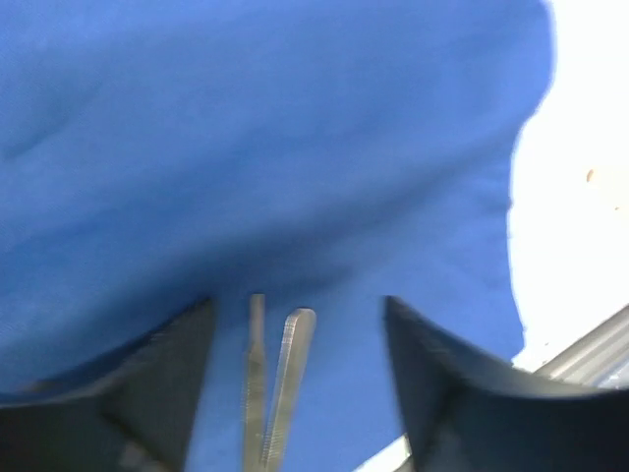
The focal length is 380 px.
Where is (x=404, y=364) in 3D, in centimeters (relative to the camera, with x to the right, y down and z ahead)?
(2.5, 3.7, 11.4)

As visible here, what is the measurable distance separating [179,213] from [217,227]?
0.012 m

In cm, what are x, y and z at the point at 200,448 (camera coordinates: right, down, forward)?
(-5.5, 9.6, 17.3)

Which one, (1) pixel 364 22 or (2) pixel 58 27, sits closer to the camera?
(2) pixel 58 27

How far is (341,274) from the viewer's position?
17.7 centimetres

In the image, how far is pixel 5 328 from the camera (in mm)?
105

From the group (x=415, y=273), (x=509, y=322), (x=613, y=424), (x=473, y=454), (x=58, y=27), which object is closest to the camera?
(x=613, y=424)

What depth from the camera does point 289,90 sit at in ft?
0.430

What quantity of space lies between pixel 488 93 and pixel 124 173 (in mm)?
138

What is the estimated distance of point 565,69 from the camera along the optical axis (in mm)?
212

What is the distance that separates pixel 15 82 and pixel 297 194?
8.4cm

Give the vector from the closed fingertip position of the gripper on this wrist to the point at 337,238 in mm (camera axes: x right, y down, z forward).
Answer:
(15, -25, 11)

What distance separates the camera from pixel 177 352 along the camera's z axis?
106mm

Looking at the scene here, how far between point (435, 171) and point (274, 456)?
6.37 inches

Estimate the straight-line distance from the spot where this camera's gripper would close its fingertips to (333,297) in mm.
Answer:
35

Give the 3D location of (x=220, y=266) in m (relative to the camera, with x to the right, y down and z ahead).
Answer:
(-0.034, 0.009, 0.131)

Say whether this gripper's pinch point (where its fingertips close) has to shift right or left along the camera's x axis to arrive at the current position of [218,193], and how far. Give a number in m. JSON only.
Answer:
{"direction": "left", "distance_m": 0.025}

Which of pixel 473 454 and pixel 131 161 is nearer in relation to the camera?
pixel 473 454

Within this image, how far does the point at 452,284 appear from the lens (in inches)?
8.55

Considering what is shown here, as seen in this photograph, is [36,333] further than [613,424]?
Yes

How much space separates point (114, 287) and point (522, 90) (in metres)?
0.170

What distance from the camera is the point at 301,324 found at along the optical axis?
17.7cm

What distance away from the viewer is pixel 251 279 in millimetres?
150

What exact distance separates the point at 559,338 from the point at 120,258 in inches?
13.64

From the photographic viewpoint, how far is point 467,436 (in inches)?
2.69

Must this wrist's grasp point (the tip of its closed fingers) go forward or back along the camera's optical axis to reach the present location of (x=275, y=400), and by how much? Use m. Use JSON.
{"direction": "forward", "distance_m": 0.037}

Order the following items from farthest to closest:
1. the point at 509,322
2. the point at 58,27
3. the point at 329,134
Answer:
1. the point at 509,322
2. the point at 329,134
3. the point at 58,27
